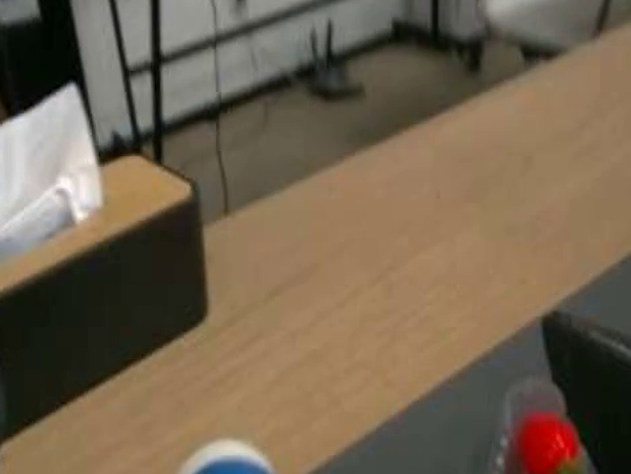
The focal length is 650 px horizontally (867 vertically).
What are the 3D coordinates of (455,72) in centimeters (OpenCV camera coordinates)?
(62.2, -55.4, 313.4)

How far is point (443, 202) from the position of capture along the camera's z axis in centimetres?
61.5

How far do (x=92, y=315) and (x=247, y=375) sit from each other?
112mm

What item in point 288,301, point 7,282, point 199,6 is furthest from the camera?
point 199,6

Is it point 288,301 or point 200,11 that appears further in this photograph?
point 200,11

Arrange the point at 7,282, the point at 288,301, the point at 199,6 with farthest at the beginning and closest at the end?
the point at 199,6 > the point at 288,301 > the point at 7,282

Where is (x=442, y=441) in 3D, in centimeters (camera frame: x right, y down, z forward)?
(7.4, 9.2, 39.6)

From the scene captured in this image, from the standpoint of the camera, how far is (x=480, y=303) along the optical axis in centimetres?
49.7

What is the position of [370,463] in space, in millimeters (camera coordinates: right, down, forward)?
(31, 100, 385)

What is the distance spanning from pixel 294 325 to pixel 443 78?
8.943 feet

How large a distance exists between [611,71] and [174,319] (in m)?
0.578

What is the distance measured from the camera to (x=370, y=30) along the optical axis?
3.213 metres

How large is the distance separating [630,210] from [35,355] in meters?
0.482

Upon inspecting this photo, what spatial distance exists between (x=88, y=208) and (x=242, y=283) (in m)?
0.139

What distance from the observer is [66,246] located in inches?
16.64

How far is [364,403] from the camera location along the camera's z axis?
42.3 cm

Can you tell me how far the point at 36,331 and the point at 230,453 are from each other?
170 mm

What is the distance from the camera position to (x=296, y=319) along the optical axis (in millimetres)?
494

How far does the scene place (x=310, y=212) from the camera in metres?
0.620

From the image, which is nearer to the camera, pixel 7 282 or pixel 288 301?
pixel 7 282

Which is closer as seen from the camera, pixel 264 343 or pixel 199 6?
pixel 264 343

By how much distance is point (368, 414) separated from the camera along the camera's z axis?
41.6cm

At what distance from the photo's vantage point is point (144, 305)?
45.7cm
